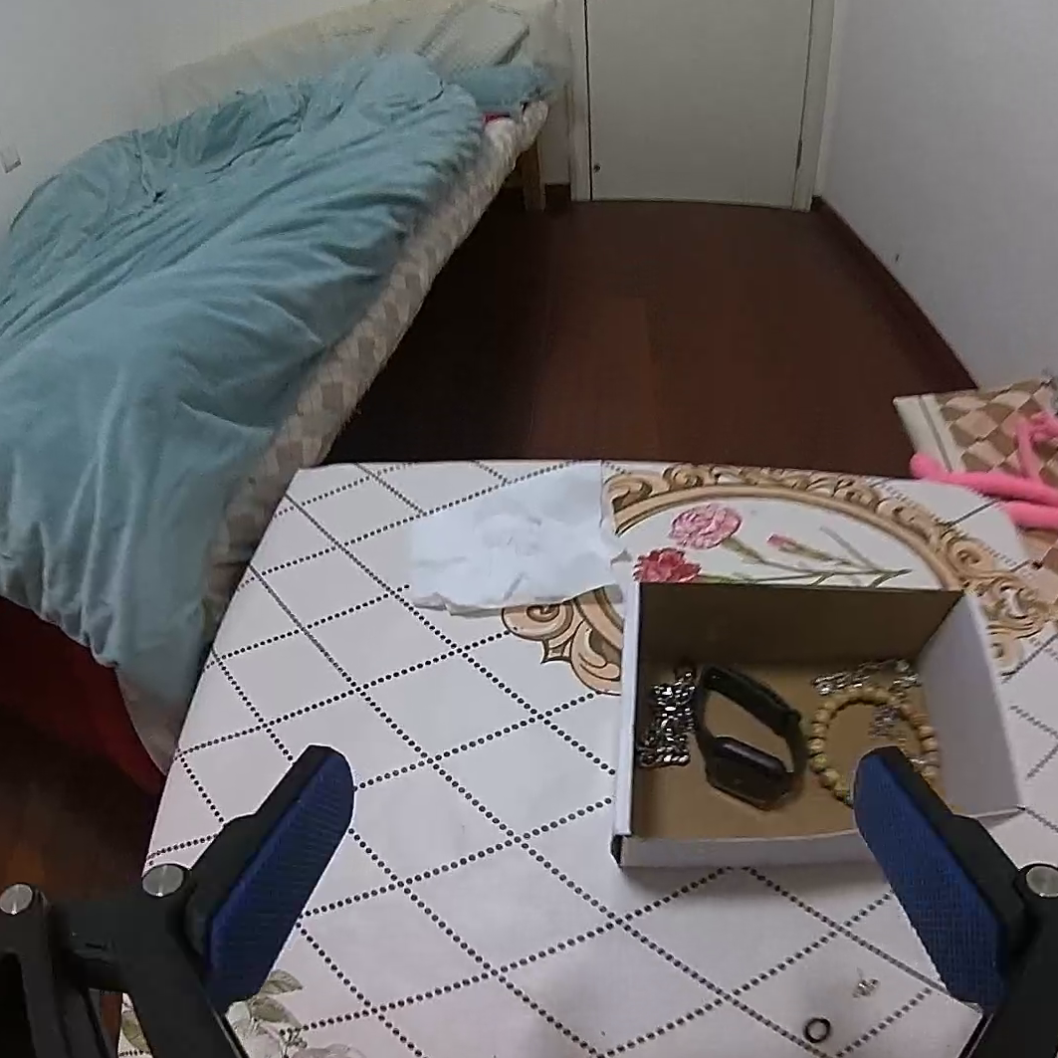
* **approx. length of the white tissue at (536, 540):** 4.9 in
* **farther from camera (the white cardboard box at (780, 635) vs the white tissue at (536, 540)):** the white tissue
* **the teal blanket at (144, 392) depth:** 11.7 in
